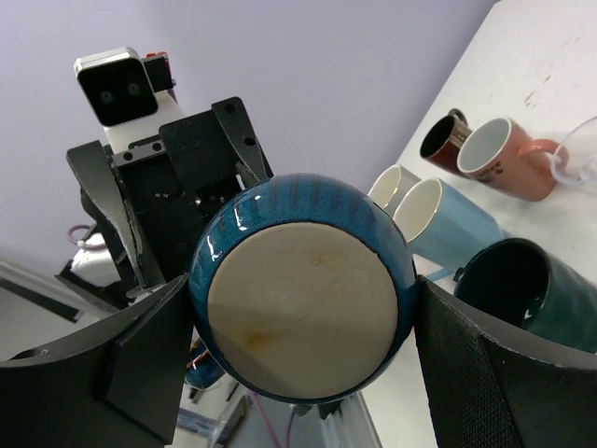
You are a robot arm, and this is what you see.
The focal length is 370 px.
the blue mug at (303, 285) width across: 7.2 centimetres
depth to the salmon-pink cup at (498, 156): 35.6 centimetres
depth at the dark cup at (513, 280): 32.2 centimetres
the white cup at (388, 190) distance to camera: 50.7 centimetres
